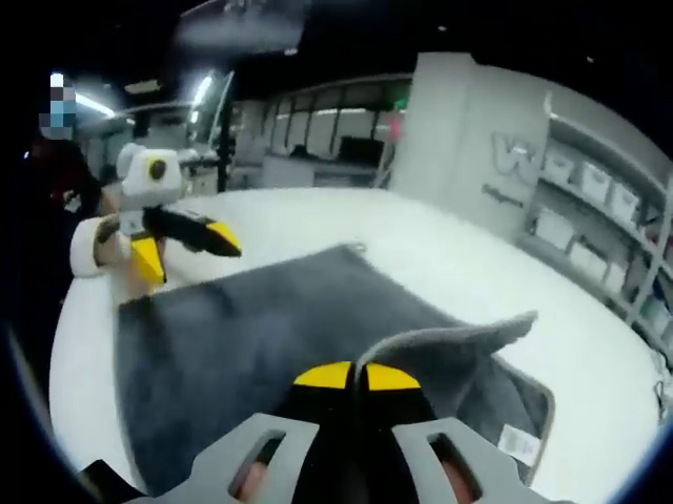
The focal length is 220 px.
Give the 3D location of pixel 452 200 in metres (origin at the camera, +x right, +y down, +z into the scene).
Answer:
(1.176, -0.708, 2.335)

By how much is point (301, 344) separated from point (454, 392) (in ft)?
0.481

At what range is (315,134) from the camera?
4.275 m

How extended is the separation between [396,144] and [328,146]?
2.193 m

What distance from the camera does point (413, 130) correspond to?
87.93 inches

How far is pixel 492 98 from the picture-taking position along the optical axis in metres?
1.609

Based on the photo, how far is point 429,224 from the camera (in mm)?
663

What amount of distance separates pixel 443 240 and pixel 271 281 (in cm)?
44.5

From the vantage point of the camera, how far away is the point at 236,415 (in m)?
0.112

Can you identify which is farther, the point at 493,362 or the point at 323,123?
the point at 323,123

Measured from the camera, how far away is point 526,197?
1740 millimetres

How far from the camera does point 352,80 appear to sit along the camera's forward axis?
10.345 feet

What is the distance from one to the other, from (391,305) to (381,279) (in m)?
0.056

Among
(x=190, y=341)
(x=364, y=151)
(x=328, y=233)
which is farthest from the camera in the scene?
(x=364, y=151)

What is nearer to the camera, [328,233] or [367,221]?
[328,233]

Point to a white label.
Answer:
(515, 441)

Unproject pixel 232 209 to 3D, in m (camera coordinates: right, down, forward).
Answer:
(-0.289, -0.126, 0.483)

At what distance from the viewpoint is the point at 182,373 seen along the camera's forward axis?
4.87 inches
